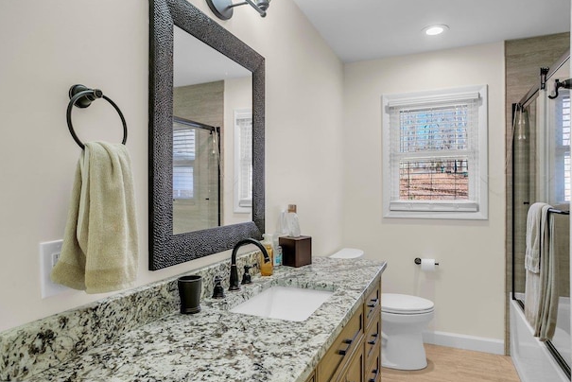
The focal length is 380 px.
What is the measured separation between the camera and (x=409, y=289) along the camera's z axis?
329cm

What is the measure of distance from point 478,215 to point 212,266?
247cm

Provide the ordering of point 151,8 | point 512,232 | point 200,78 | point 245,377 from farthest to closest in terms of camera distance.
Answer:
point 512,232 > point 200,78 > point 151,8 > point 245,377

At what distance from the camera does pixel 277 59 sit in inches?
85.7

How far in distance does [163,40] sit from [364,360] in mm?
1500

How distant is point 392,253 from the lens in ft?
11.0

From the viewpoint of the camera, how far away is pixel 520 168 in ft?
9.35

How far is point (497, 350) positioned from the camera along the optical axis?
2.99m

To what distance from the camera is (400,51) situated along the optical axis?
3.24 metres

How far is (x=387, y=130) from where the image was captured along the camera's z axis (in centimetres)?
337

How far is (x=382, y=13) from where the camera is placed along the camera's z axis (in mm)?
2573

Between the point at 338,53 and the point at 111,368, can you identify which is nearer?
the point at 111,368

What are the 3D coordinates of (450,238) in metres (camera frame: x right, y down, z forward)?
(1.39, 0.40, 3.17)

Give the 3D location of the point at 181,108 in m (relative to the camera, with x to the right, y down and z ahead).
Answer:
(-0.38, -0.30, 1.35)

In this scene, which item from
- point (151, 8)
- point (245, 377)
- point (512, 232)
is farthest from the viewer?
point (512, 232)

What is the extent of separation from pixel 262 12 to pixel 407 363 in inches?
98.1

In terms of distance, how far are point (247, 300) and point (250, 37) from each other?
1.26 meters

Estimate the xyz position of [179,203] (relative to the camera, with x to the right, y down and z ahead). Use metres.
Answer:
(-0.39, 0.05, 1.35)

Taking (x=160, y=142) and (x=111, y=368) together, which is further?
(x=160, y=142)

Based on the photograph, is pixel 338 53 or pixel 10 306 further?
pixel 338 53

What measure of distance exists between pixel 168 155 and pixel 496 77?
9.30 ft

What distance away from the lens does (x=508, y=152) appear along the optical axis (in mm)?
2989

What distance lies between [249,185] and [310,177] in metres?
0.92
